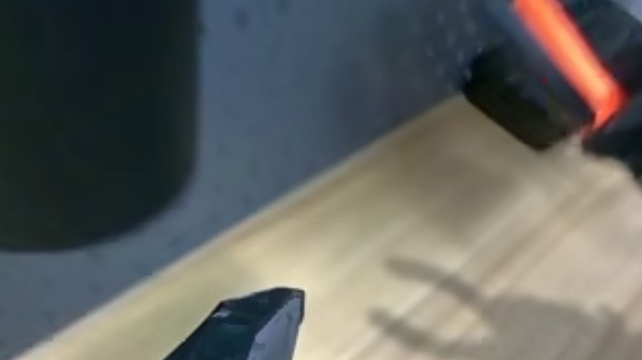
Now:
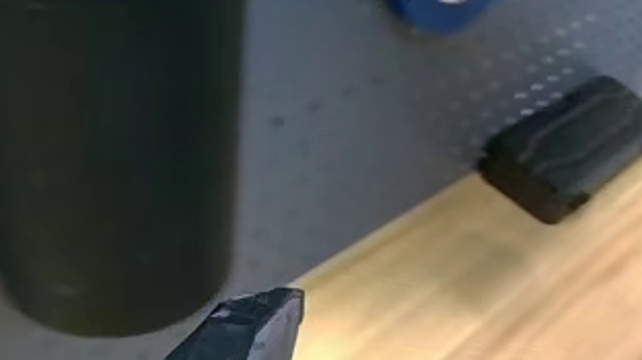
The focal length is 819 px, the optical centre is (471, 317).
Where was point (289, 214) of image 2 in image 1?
[258, 132]
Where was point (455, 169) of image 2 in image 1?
[439, 90]
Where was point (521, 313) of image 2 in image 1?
[511, 246]
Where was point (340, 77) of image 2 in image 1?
out of view
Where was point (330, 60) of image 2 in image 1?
out of view
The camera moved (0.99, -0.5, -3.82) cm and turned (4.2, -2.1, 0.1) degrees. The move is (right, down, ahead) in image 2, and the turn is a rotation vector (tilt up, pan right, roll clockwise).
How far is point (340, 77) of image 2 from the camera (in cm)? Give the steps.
Match in image 1: out of view, so can't triangulate
Estimated depth ≈ 39.5 cm
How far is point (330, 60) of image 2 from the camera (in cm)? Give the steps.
Match in image 1: out of view, so can't triangulate
Estimated depth ≈ 38.0 cm
